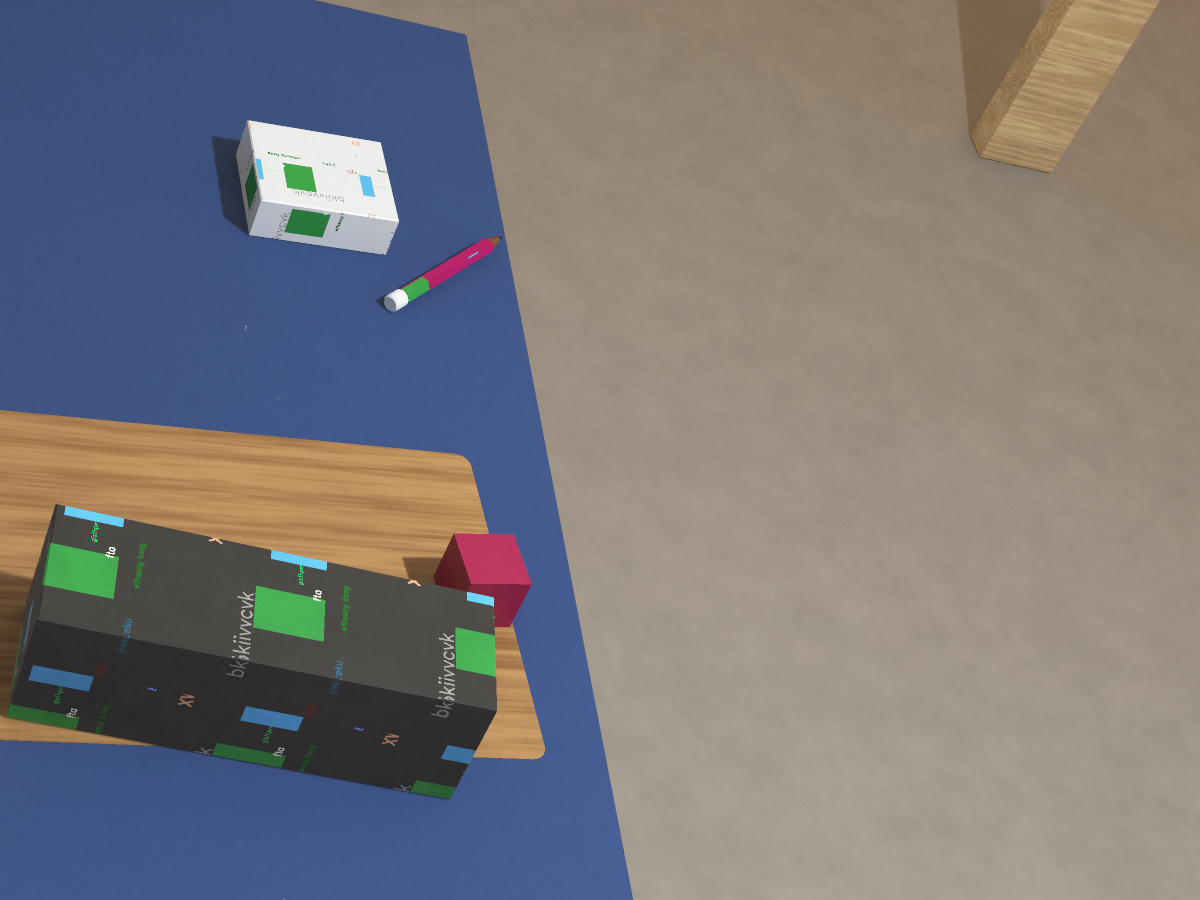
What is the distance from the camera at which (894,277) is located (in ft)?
9.30

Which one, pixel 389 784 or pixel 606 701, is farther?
pixel 606 701

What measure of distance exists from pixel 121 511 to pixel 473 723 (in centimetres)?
22.0

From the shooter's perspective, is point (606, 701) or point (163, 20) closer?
point (163, 20)

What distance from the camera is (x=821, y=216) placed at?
287.2 centimetres

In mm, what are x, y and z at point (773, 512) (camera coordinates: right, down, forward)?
(187, 67, 2420)

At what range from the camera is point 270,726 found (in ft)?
3.31

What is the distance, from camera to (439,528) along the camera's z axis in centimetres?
117.9

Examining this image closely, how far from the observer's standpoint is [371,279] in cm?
130.5

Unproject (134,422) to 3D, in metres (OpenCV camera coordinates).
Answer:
(-0.239, -0.014, 1.152)

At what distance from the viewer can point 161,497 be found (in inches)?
44.18

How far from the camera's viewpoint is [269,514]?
44.93 inches

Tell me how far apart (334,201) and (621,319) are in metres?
1.28

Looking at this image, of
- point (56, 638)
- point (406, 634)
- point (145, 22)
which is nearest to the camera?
point (56, 638)

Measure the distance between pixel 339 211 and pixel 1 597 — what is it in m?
0.35

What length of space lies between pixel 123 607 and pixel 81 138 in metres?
0.42

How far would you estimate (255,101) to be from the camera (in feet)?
4.55
